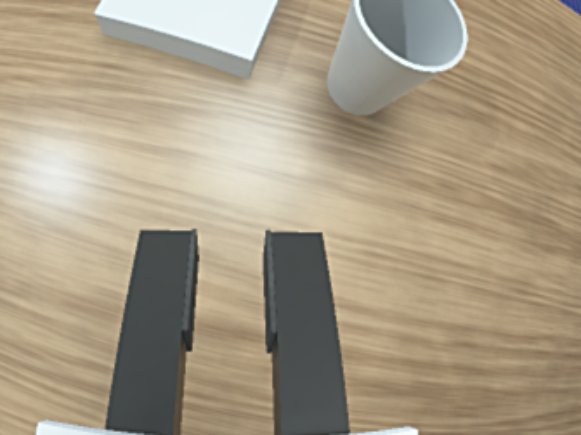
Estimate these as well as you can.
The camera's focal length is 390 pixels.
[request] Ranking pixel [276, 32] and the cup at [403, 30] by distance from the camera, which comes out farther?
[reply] Pixel [276, 32].
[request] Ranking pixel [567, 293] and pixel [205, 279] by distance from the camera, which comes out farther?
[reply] Pixel [567, 293].
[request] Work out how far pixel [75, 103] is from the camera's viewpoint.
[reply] Roughly 28.3 centimeters.
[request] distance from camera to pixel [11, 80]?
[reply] Roughly 27.3 centimeters.
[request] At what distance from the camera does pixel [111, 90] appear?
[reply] Roughly 28.9 centimeters.
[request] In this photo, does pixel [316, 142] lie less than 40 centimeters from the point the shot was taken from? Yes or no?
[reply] Yes.
